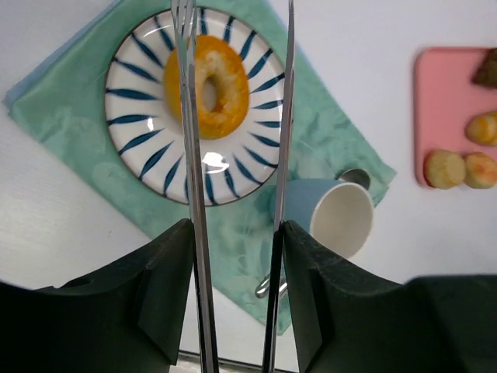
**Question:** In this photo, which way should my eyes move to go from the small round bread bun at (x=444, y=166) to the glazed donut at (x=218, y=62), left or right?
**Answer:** left

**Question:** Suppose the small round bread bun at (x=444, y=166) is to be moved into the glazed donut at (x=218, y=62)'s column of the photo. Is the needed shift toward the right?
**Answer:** no

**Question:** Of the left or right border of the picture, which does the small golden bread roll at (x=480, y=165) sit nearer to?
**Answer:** right

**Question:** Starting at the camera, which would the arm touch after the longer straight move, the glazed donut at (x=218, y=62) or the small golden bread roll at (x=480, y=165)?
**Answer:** the small golden bread roll

